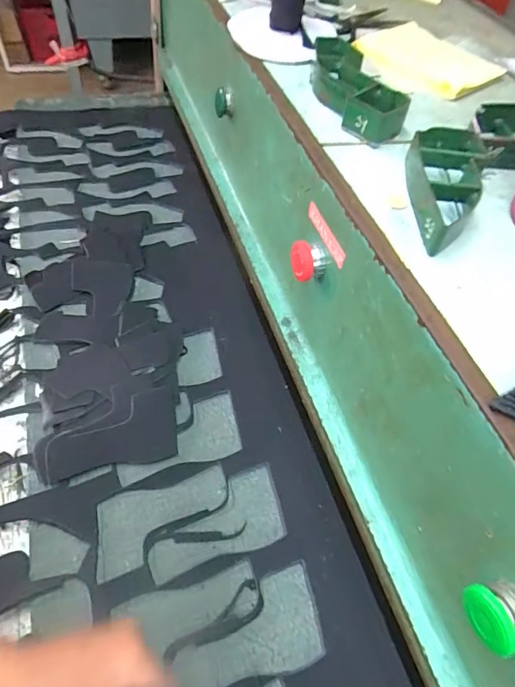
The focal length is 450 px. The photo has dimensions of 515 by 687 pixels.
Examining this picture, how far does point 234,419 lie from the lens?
57.9cm

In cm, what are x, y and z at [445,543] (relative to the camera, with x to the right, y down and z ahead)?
(14.6, 15.6, 34.7)

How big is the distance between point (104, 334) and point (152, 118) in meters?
0.611

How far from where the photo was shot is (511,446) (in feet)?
0.852

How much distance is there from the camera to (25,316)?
657 mm

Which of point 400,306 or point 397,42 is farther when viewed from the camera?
point 397,42

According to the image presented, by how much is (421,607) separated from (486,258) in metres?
0.301

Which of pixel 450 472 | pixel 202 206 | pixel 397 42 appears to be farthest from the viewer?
pixel 202 206

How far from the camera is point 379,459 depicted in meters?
0.414

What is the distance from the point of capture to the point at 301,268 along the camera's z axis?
440 millimetres

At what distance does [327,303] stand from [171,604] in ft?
1.139

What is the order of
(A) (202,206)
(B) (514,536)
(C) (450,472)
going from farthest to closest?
(A) (202,206) > (C) (450,472) > (B) (514,536)

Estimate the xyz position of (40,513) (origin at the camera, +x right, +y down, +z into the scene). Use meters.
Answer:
(-0.238, 0.187, 0.490)

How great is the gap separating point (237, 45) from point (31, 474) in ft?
1.871

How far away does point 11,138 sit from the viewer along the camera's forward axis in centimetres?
93.5

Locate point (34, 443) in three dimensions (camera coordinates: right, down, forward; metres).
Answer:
(-0.269, 0.121, 0.537)

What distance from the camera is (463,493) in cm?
30.8

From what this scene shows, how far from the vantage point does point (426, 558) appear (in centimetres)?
37.2

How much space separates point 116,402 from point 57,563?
18.5 cm

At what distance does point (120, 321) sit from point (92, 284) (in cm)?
14.0

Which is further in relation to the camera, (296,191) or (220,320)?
(220,320)

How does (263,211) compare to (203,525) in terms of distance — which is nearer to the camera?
(203,525)

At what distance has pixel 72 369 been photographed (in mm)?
590
